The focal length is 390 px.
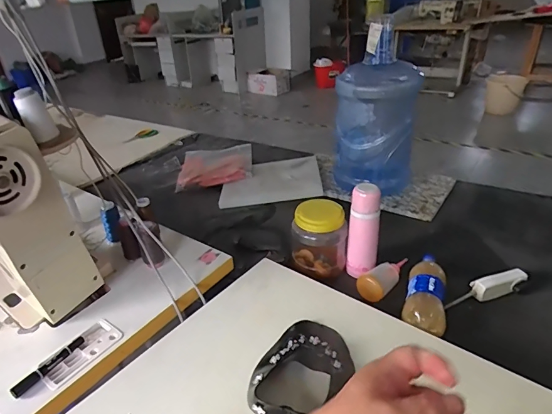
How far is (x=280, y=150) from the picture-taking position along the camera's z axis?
1629 mm

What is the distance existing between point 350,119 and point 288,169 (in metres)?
0.276

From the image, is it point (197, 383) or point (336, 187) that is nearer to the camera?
point (197, 383)

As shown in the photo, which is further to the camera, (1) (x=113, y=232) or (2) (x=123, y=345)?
(1) (x=113, y=232)

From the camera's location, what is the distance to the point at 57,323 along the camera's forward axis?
2.481ft

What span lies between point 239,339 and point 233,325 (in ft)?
0.114

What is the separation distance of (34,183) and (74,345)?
1.064ft

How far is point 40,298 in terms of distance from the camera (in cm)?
70.9

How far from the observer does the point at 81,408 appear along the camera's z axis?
620mm

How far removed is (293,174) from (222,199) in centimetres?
25.5

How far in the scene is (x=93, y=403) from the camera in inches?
24.76

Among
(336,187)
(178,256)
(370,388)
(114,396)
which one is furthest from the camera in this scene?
(336,187)

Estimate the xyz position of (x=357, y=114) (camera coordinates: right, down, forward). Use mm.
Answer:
(232, -267, 1160)

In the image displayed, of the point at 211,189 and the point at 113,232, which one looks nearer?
the point at 113,232

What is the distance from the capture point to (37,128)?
681mm

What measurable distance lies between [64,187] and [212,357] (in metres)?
0.831

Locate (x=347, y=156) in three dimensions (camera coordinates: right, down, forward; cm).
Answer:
(22.0, -15.6, 124.3)

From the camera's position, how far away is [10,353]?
0.701 m

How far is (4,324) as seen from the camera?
0.758 metres

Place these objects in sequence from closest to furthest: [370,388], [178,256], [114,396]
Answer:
[370,388] → [114,396] → [178,256]

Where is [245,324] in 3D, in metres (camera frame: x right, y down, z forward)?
(-0.059, 0.226, 0.753)

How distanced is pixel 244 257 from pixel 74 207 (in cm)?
50.2

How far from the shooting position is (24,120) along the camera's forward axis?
651mm
